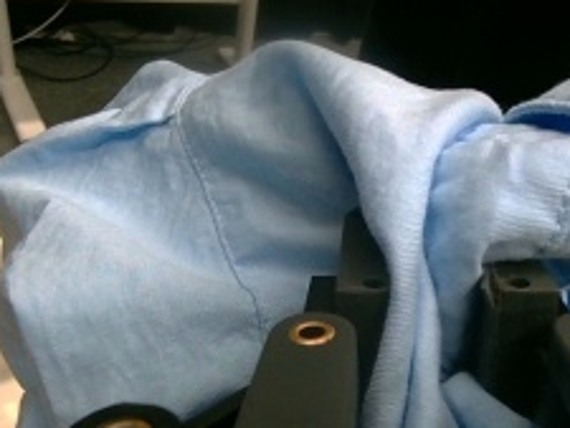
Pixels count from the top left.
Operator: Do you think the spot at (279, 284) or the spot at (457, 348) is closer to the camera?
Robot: The spot at (457, 348).
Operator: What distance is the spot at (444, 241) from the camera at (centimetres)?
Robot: 8.6 centimetres.
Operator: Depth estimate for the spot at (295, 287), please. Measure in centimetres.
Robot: 11.3 centimetres.
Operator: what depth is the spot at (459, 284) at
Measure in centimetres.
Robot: 8.5 centimetres.
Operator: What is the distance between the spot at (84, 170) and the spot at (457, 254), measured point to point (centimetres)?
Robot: 9.0 centimetres.
